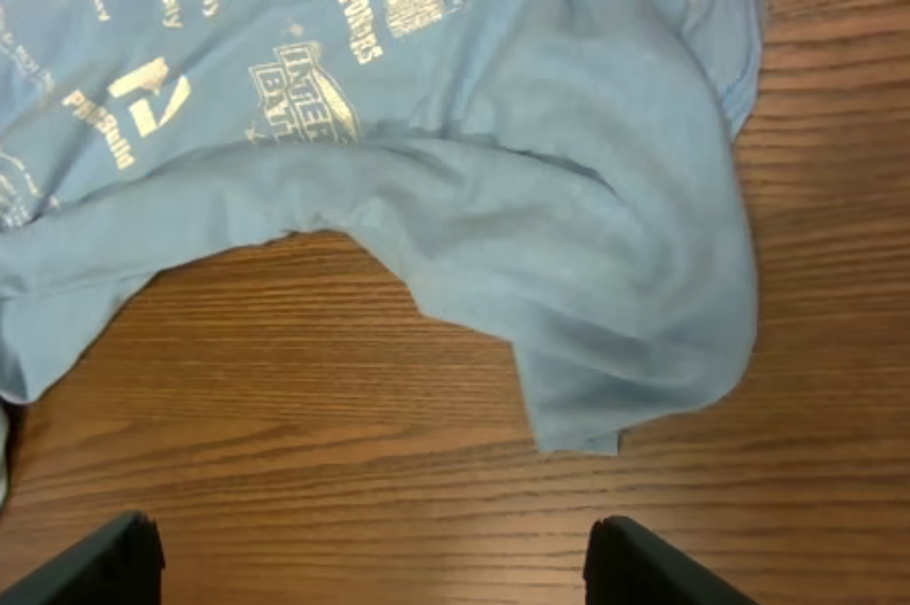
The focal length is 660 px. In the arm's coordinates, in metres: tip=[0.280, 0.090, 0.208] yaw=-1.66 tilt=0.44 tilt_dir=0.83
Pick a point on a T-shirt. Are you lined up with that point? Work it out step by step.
T-shirt: at (75, 117)
Spot straight below the gripper: (536, 326)
Error right in the picture ~ -0.268 m
Error up in the picture ~ 0.098 m
Picture right, in the arm's axes = (cos(yaw), sin(yaw)) = (cos(-1.66), sin(-1.66)) = (-0.089, -0.996)
Picture up, in the arm's axes = (-sin(yaw), cos(yaw)) = (0.996, -0.089)
Move = error right * picture right + error up * picture up = -0.268 * (-0.089, -0.996) + 0.098 * (0.996, -0.089) = (0.121, 0.258) m
Target = tip + move = (0.280, 0.090) + (0.121, 0.258) = (0.401, 0.348) m
Distance to move = sqrt(0.121**2 + 0.258**2) = 0.285 m
Lined up (within 0.02 m)? 0.285 >= 0.02, so no
